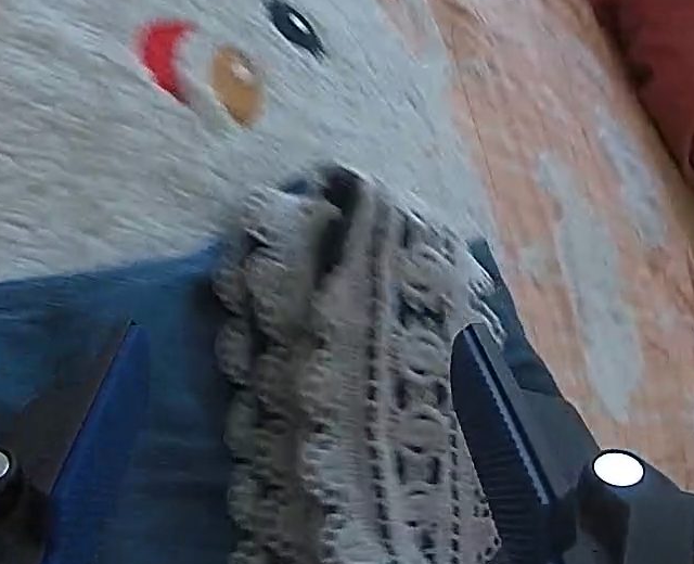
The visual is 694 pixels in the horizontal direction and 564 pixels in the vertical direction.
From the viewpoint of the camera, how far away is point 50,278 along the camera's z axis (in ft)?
0.48

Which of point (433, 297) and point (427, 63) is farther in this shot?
point (427, 63)

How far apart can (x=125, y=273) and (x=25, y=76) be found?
2.85 inches

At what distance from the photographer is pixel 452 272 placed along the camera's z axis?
18.9 centimetres

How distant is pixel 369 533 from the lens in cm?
14.9

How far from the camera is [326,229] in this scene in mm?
183

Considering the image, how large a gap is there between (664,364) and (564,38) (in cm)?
33.8

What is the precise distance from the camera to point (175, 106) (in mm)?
211

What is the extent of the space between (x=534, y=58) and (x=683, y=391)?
28.4 centimetres

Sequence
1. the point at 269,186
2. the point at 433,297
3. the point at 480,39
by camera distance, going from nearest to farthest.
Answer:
the point at 433,297
the point at 269,186
the point at 480,39

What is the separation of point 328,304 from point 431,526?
62mm

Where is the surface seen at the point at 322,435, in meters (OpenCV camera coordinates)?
(-0.005, 0.037, 0.156)

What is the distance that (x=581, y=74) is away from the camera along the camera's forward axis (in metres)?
0.58

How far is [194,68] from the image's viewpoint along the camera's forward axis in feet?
0.74

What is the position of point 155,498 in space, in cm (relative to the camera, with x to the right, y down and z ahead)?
(-4.0, 4.7, 13.4)

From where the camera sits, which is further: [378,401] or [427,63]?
[427,63]

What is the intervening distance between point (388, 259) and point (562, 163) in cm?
31.2

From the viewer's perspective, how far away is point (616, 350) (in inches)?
14.92

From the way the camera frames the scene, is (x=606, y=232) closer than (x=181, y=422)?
No

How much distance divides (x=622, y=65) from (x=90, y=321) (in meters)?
0.75

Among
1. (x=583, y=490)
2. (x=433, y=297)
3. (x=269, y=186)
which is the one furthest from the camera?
(x=269, y=186)

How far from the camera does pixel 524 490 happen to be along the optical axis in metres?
0.09

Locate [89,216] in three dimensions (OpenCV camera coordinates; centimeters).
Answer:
(-7.0, -1.7, 17.2)
